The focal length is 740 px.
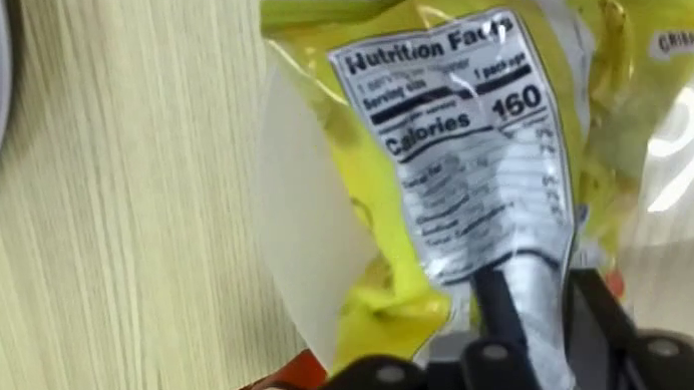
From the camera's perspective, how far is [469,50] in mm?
158

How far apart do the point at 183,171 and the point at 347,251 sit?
0.371 feet

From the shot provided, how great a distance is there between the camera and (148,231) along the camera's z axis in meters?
0.336

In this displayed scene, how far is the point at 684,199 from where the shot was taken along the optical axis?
0.248 metres

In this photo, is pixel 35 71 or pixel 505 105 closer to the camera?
pixel 505 105

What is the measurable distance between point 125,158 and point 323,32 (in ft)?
0.606

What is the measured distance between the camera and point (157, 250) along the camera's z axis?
1.115 feet

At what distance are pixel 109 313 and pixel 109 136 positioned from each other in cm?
10.0

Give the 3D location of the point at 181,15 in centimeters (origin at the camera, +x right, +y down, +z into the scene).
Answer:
(-6.0, -6.5, 27.9)

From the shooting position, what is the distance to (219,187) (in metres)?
0.311

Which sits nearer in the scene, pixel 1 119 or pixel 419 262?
pixel 419 262

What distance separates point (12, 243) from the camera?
36.8 cm

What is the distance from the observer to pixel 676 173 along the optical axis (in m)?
0.245

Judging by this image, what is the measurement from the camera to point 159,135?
12.16 inches

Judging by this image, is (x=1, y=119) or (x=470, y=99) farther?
(x=1, y=119)

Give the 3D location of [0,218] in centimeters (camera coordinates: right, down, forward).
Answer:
(-16.3, 1.2, 36.2)
